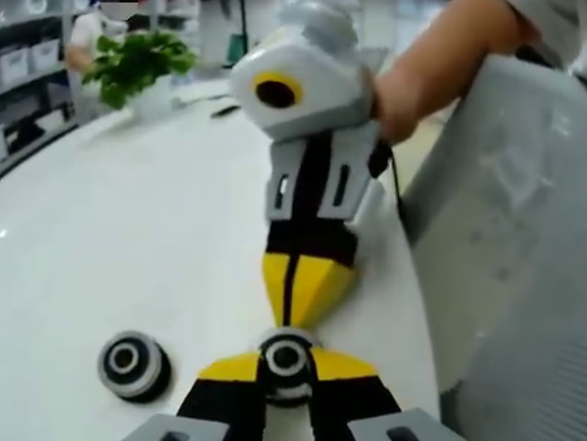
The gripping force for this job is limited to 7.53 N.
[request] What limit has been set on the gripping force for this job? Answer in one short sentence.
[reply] The gripping force is limited to 7.53 N.
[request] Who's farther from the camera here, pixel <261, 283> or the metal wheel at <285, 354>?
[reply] pixel <261, 283>
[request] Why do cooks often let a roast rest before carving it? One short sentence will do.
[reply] Resting helps the meat keep more of its juices when it is cut.
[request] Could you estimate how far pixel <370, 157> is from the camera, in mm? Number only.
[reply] 142
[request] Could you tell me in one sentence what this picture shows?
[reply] On a white table, a gripper with black and yellow fingers holds a small round part while another gripper-like device, with someone's arm beside it, reaches toward the same part, and a similar part and a leafy plant are also on the table.
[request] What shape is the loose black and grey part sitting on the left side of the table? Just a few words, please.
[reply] Round, like a short cylinder
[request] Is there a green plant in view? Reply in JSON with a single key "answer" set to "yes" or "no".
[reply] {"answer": "yes"}
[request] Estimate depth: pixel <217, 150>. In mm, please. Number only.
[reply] 406
